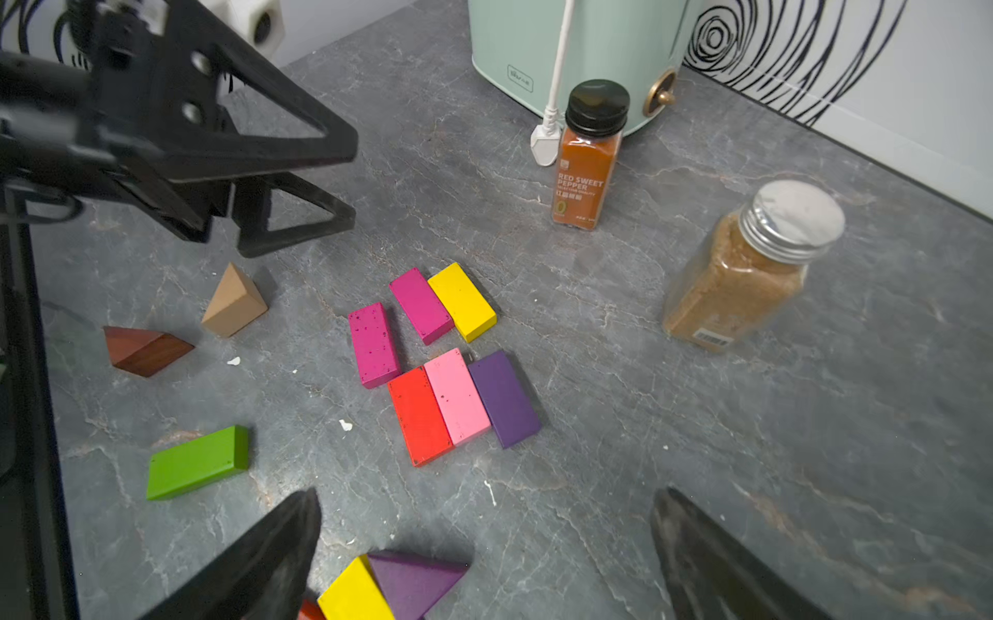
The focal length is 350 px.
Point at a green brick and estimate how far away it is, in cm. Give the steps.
Pixel: (184, 468)
Edges: (189, 442), (204, 485)
Apparent span = sqrt((204 - 189)^2 + (485 - 442)^2) = 46 px
Real span ≈ 3.2 cm
Depth = focal length * real span / apparent span = 350 * 3.2 / 46 = 24.3 cm
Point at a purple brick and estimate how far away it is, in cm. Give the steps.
Pixel: (512, 414)
Edges: (485, 408), (522, 389)
Apparent span = sqrt((522 - 485)^2 + (408 - 389)^2) = 42 px
Real span ≈ 2.9 cm
Depth = focal length * real span / apparent span = 350 * 2.9 / 42 = 24.2 cm
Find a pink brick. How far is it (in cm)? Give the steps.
Pixel: (377, 360)
Edges: (362, 308), (383, 383)
Apparent span = sqrt((383 - 362)^2 + (383 - 308)^2) = 78 px
Real span ≈ 6.2 cm
Depth = focal length * real span / apparent span = 350 * 6.2 / 78 = 27.8 cm
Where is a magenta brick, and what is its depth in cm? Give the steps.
Pixel: (411, 289)
Edges: (401, 275), (441, 335)
Apparent span = sqrt((441 - 401)^2 + (335 - 275)^2) = 72 px
Real span ≈ 6.3 cm
Depth = focal length * real span / apparent span = 350 * 6.3 / 72 = 30.6 cm
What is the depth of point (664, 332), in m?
0.274
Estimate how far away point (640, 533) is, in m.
0.218
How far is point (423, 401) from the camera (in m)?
0.249
